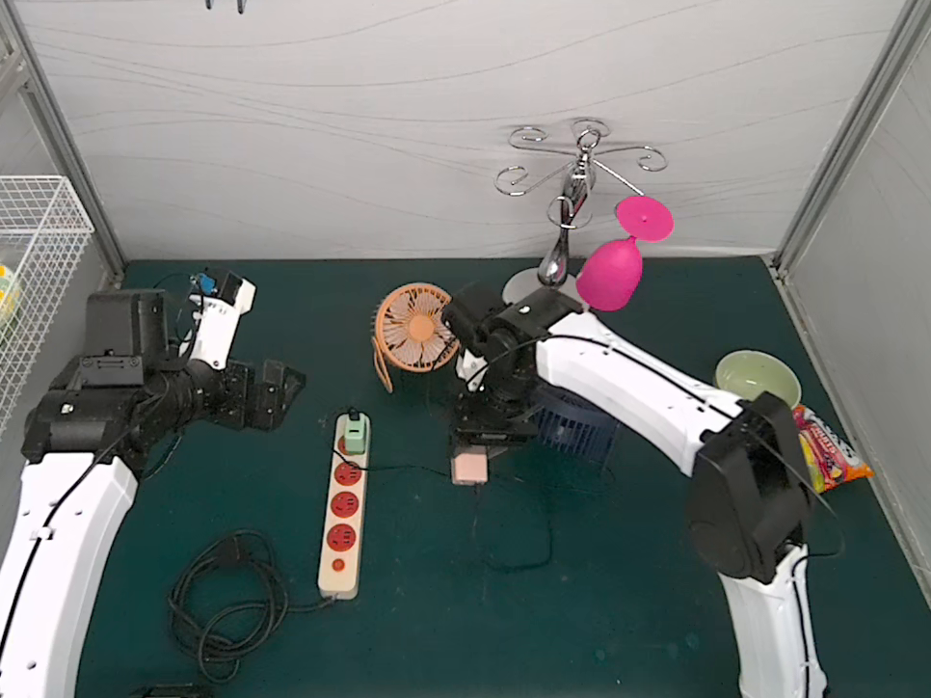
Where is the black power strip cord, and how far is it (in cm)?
(252, 602), 84.0 cm
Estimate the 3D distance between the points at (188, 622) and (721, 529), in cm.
60.9
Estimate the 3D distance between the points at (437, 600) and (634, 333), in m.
0.535
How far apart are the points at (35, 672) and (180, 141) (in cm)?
83.8
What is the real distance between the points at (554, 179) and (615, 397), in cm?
42.8
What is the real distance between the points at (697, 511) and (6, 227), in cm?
79.1
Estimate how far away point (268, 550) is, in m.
0.897
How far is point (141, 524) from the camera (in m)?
0.513
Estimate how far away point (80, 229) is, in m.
0.803
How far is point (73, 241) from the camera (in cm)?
78.6
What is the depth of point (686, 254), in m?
1.249
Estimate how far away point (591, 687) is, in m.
0.809
